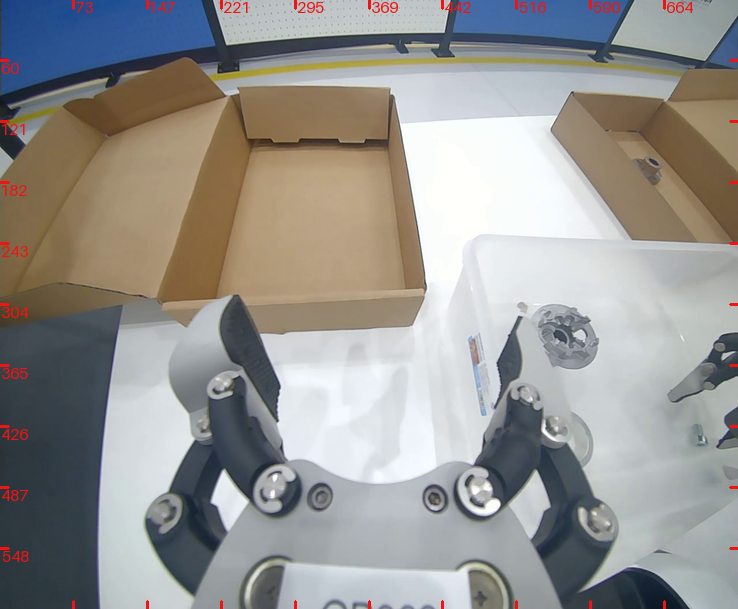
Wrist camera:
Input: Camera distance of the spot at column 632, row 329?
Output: 0.290 m.
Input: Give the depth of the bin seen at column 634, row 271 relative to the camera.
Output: That's 0.269 m.
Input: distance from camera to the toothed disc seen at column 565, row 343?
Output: Depth: 0.228 m.
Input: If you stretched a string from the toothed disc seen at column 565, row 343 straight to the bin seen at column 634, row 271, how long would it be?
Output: Around 0.135 m.
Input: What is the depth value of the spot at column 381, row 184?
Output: Roughly 0.374 m from the viewpoint.
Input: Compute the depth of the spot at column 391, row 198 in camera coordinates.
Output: Looks like 0.363 m.
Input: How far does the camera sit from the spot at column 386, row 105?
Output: About 0.368 m from the camera.
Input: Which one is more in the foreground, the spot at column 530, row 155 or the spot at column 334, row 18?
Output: The spot at column 530, row 155 is closer.
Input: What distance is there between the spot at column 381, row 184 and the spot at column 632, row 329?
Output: Looks like 0.344 m.
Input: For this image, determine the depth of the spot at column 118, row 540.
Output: Roughly 0.203 m from the viewpoint.
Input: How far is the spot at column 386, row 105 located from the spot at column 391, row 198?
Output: Roughly 0.132 m in a straight line.
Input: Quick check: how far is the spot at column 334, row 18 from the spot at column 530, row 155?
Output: Straight line: 1.567 m.
